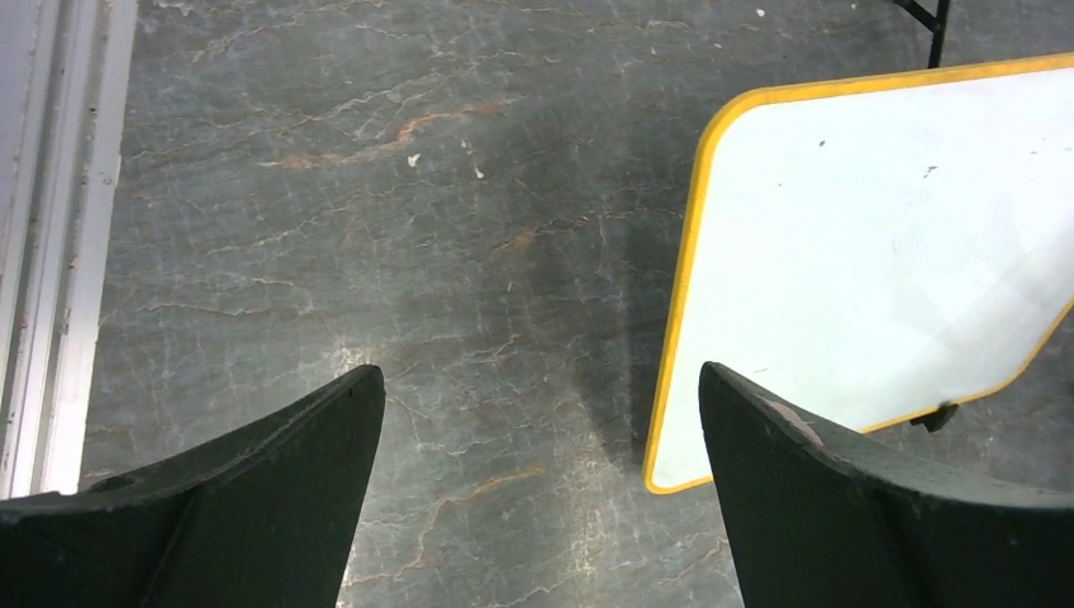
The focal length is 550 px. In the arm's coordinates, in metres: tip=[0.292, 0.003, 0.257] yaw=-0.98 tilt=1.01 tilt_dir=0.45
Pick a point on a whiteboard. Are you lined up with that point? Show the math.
Whiteboard: at (874, 278)
Where the gripper would land, going straight down: (467, 370)
Offset right in the picture ≈ 0.221 m
Offset up in the picture ≈ 0.051 m
Picture right, in the arm's axes = (cos(yaw), sin(yaw)) = (cos(-0.98), sin(-0.98)) = (0.557, -0.830)
Picture up, in the arm's axes = (-sin(yaw), cos(yaw)) = (0.830, 0.557)
Move = offset right × picture right + offset up × picture up = 0.221 × (0.557, -0.830) + 0.051 × (0.830, 0.557) = (0.165, -0.155) m
New position = tip + move = (0.292, 0.003) + (0.165, -0.155) = (0.457, -0.152) m
Length of the move = √(0.165² + (-0.155)²) = 0.226 m
Lined up (within 0.02 m)? 0.226 ≥ 0.02, so no
